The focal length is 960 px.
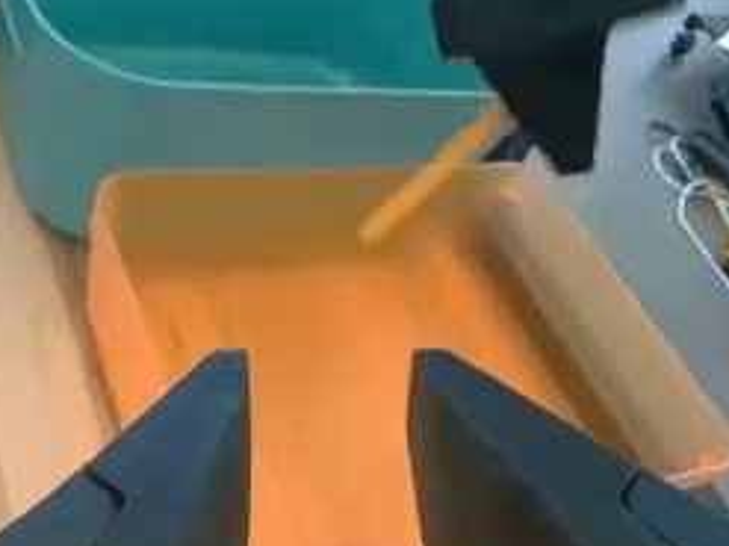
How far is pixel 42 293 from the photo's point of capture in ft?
1.39

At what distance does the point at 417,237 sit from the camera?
53.8cm

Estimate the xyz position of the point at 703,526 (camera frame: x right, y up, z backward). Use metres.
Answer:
(0.023, -0.017, -0.070)

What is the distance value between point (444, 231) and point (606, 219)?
1.79 m

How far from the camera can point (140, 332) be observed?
1.153ft

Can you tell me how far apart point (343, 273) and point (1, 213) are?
17.9 cm

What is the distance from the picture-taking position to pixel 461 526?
0.09 meters

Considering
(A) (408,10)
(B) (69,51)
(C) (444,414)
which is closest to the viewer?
(C) (444,414)

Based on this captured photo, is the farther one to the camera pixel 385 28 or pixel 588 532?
pixel 385 28

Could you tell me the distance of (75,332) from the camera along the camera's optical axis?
419mm

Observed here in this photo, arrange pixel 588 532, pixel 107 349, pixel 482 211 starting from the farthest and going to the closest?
pixel 482 211
pixel 107 349
pixel 588 532

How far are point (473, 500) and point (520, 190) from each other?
1.506 ft

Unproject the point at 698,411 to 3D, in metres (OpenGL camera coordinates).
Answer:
(0.152, -0.063, -0.466)

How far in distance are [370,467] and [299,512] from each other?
4.5cm

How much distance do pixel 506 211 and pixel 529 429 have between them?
1.526 feet

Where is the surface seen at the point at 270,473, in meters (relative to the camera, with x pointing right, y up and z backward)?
(-0.041, -0.086, -0.414)

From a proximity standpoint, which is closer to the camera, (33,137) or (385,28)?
(33,137)

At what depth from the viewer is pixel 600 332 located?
0.51m

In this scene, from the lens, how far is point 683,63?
2977 mm

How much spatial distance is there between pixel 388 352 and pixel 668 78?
2605mm

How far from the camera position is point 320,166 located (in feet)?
1.47

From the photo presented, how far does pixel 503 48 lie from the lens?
22.9 centimetres

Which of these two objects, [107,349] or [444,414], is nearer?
[444,414]
